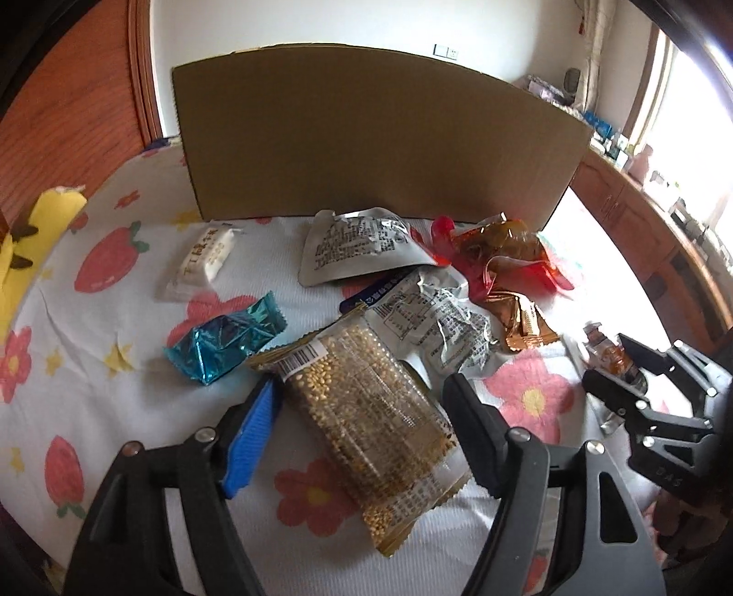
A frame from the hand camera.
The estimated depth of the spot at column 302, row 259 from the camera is 170 mm.
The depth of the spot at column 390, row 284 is 158 mm.
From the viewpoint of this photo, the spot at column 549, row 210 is 208 mm away.
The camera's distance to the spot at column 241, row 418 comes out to 81 mm.
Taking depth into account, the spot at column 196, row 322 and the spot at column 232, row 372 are 39 mm apart.
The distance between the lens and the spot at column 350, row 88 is 122 mm.
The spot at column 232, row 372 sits 121 mm from the camera.
